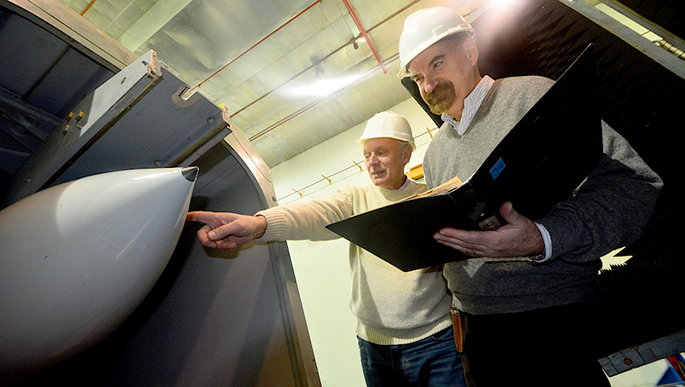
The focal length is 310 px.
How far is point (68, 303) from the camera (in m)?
0.637
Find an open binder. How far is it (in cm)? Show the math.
Position in the image: (498, 180)
Opposite edges: (377, 255), (597, 110)
Span in the image = √((597 − 377)² + (255 − 110)²) = 263 px
Actual span ≈ 47.0 cm
Depth = focal length × actual span / span in the image = 310 × 47.0 / 263 = 55.4 cm
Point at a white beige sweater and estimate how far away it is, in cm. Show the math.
Position in the image: (370, 274)
Opposite edges: (307, 201), (434, 332)
Span in the image = √((434 − 307)² + (332 − 201)²) = 182 px
Actual span ≈ 59.6 cm
Depth = focal length × actual span / span in the image = 310 × 59.6 / 182 = 101.5 cm
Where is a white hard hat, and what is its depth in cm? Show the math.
Position in the image: (428, 32)
Opposite edges: (400, 52), (457, 13)
Span in the image = √((457 − 400)² + (52 − 13)²) = 69 px
Actual span ≈ 22.0 cm
Depth = focal length × actual span / span in the image = 310 × 22.0 / 69 = 98.8 cm
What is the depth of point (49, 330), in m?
0.645
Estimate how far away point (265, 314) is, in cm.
91.7
